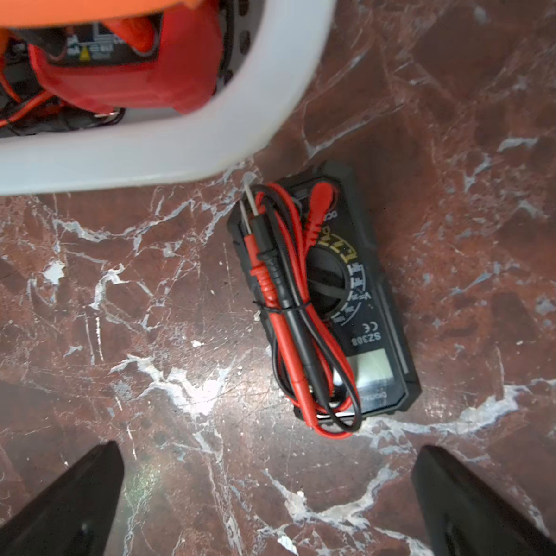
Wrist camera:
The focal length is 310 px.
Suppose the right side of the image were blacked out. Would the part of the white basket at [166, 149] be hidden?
no
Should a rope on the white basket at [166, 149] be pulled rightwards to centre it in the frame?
yes
